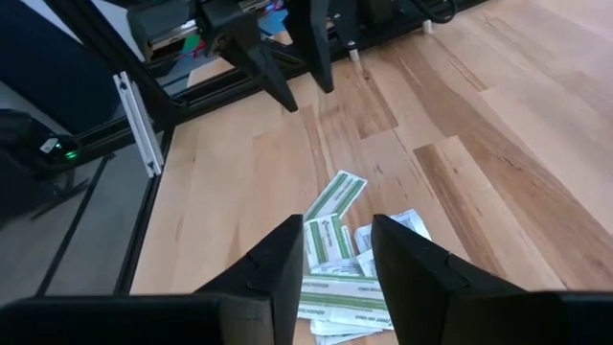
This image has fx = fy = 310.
- the packets near column 346, row 282 above/below tool axis (wrist cam): Down by 10.7 cm.
- the packets near column 346, row 282 sideways correction: Right by 1.6 cm.
- the packets near column 346, row 282 depth from viewpoint: 23.8 cm.
